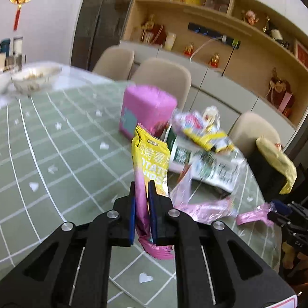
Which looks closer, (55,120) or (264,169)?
(55,120)

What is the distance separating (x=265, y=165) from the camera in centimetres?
38.7

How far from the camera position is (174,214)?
0.263 feet

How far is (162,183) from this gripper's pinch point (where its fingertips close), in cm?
2.1

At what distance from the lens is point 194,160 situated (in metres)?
0.226

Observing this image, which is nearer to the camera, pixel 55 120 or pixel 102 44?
pixel 55 120

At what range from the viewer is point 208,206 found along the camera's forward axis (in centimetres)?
18.7

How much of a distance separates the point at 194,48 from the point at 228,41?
33.7cm

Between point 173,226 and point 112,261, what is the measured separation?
10.1 cm

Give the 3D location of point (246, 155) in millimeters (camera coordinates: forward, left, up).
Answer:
(490, -367, -7)

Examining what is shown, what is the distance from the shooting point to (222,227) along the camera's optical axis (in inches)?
2.67

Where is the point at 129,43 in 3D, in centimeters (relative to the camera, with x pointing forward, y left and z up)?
(99.8, 19.7, 98.4)

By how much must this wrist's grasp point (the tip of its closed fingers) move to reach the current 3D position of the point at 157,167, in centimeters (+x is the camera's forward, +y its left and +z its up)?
(1.1, -1.5, 1.9)

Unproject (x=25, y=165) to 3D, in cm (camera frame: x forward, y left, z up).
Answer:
(15.1, 18.8, -1.9)

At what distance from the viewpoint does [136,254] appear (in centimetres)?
13.4

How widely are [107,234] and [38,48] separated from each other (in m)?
1.976

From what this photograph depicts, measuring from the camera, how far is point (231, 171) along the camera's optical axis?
0.757 feet

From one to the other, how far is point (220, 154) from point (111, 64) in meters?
1.186

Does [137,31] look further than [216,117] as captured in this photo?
Yes

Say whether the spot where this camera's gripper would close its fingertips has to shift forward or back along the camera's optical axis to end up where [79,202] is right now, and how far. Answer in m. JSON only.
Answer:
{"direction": "forward", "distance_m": 0.024}

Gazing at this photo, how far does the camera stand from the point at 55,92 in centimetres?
32.7

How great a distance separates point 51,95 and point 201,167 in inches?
16.26

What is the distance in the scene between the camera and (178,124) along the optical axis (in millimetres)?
260

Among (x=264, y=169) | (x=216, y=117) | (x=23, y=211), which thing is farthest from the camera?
(x=264, y=169)

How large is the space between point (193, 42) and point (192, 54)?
5.17 inches

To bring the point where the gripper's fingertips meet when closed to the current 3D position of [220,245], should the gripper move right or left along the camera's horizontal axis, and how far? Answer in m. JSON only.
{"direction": "right", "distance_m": 0.045}

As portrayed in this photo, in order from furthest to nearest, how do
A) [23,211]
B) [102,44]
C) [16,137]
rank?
[102,44] > [16,137] > [23,211]
